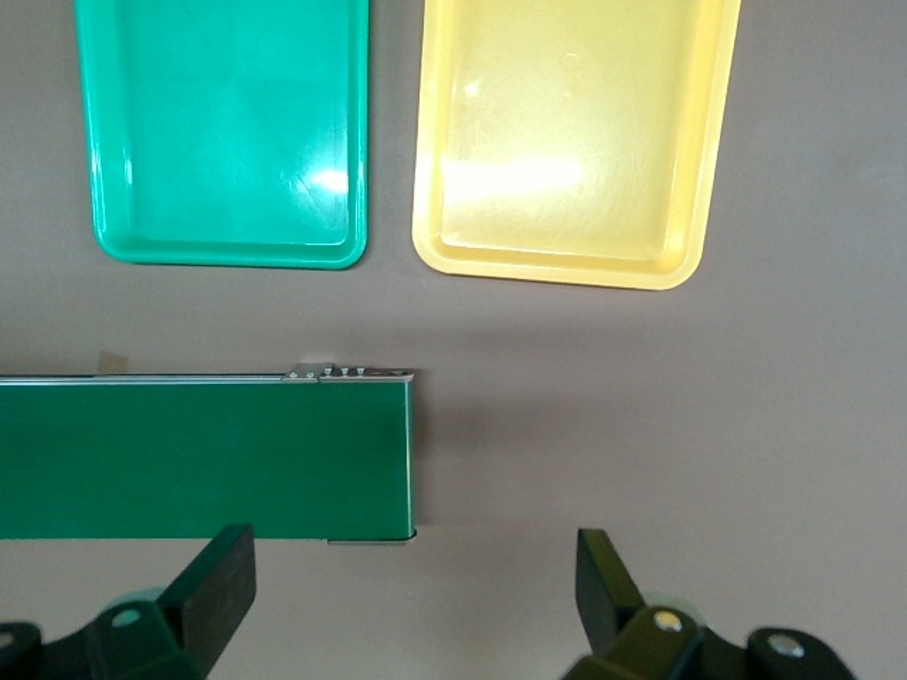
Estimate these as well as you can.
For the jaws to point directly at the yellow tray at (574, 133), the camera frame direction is up.
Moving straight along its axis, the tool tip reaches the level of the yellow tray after 0.369 m.
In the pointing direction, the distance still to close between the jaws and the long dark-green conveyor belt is 0.321 m.
